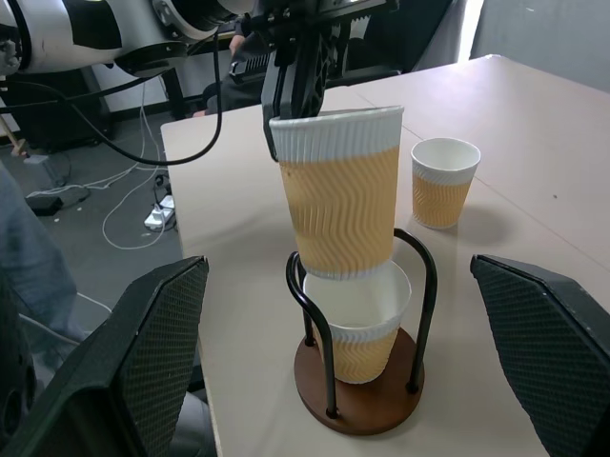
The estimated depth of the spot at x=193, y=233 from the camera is 47 cm.
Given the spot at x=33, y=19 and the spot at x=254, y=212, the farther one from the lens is the spot at x=254, y=212.
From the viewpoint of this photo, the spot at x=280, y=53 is 23 cm away.
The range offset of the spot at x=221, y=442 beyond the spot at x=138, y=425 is 21 cm.
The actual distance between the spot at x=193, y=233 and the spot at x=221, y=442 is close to 26 cm.
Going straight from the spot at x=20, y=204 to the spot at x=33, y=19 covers 68 cm.
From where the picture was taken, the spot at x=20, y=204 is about 81 cm away.
